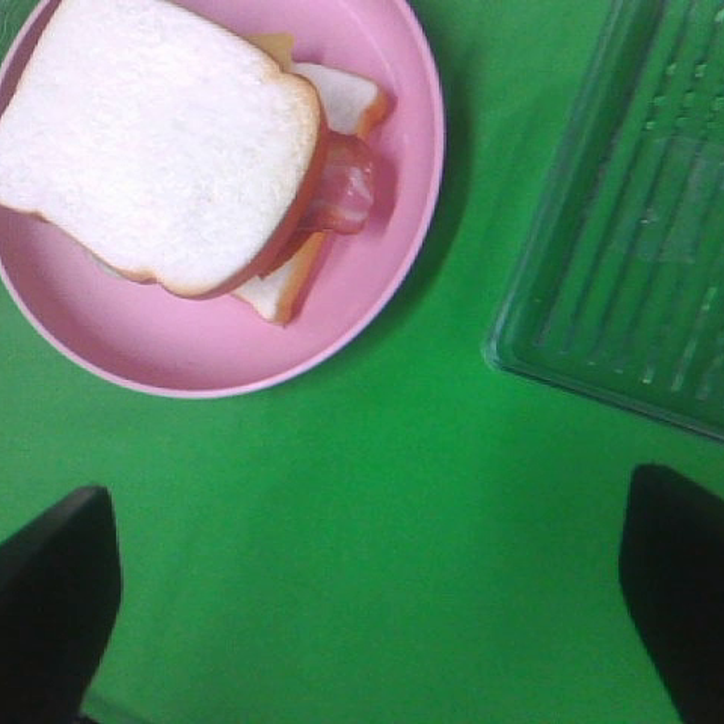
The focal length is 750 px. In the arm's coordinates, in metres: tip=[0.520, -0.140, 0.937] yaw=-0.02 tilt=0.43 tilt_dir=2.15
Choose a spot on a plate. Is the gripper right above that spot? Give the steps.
Plate: pixel (148, 340)
Spot straight below the gripper: (466, 404)
Gap right in the picture: about -0.143 m
Gap up in the picture: about 0.026 m
Picture right, in the arm's axes = (cos(yaw), sin(yaw)) = (cos(-0.02), sin(-0.02)) = (1.000, -0.020)
Picture up, in the arm's axes = (-sin(yaw), cos(yaw)) = (0.020, 1.000)
Move = gap right * picture right + gap up * picture up = -0.143 * (1.000, -0.020) + 0.026 * (0.020, 1.000) = (-0.142, 0.029) m
Target = tip + move = (0.520, -0.140) + (-0.142, 0.029) = (0.378, -0.111) m
Length of the move = sqrt((-0.142)^2 + 0.029^2) = 0.145 m
Lined up (within 0.02 m)? 0.145 >= 0.02, so no
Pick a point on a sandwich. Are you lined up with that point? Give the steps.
Sandwich: pixel (201, 159)
Spot straight below the gripper: (466, 404)
Gap right in the picture: about -0.100 m
Gap up in the picture: about 0.098 m
Picture right, in the arm's axes = (cos(yaw), sin(yaw)) = (cos(-0.02), sin(-0.02)) = (1.000, -0.020)
Picture up, in the arm's axes = (-sin(yaw), cos(yaw)) = (0.020, 1.000)
Move = gap right * picture right + gap up * picture up = -0.100 * (1.000, -0.020) + 0.098 * (0.020, 1.000) = (-0.098, 0.100) m
Target = tip + move = (0.520, -0.140) + (-0.098, 0.100) = (0.422, -0.040) m
Length of the move = sqrt((-0.098)^2 + 0.100^2) = 0.140 m
Lined up (within 0.02 m)? 0.140 >= 0.02, so no
